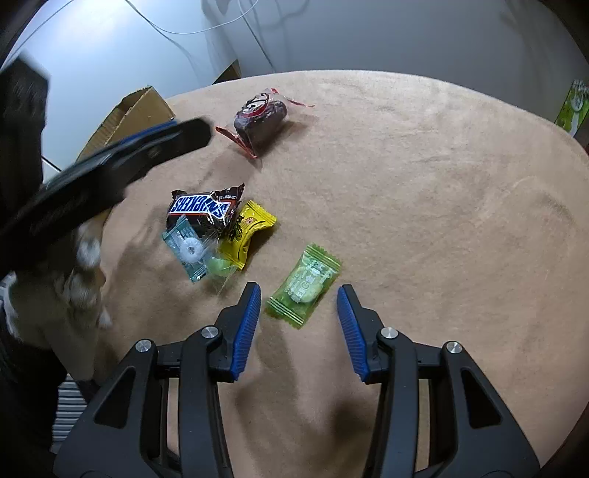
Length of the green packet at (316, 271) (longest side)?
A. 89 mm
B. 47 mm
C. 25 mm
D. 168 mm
B
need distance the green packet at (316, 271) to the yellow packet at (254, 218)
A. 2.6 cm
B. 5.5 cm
B
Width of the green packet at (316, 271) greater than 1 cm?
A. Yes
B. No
A
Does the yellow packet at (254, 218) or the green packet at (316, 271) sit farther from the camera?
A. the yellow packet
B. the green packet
A
